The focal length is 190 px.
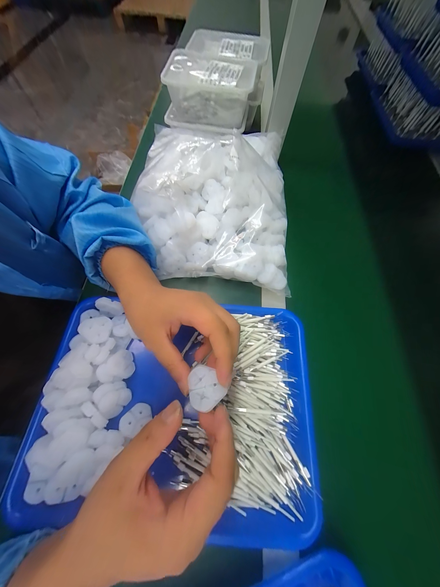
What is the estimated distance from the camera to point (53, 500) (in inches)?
7.77

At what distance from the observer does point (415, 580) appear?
1.317 feet

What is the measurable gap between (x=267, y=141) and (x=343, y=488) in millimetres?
917

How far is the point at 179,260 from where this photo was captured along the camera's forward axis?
1.003 feet

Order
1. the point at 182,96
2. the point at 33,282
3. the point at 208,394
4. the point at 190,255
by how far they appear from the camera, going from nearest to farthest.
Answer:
1. the point at 208,394
2. the point at 33,282
3. the point at 190,255
4. the point at 182,96

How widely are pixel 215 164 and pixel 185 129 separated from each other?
10.9 cm

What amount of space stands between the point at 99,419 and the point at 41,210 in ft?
0.850

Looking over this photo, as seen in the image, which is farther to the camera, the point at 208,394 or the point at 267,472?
the point at 267,472

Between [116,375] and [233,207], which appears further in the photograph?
[233,207]

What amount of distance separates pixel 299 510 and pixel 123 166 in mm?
960

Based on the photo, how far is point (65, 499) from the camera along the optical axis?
7.81 inches

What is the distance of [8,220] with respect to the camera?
7.54 inches

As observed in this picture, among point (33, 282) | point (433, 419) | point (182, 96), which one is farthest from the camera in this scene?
point (433, 419)

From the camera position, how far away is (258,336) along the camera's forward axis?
268mm

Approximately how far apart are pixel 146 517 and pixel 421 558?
0.740 metres

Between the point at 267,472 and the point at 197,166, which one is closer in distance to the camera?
the point at 267,472

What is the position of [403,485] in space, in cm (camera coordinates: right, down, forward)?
(50.1, 52.2, 50.6)

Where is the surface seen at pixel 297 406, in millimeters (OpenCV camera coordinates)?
(101, 146, 240)

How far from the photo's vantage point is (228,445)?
0.146 meters

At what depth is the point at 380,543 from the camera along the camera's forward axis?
45.0cm

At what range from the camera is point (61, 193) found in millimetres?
240

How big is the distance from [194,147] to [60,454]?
0.482 metres

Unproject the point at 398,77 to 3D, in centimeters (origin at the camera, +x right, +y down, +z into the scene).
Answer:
(49.3, -59.6, 51.2)
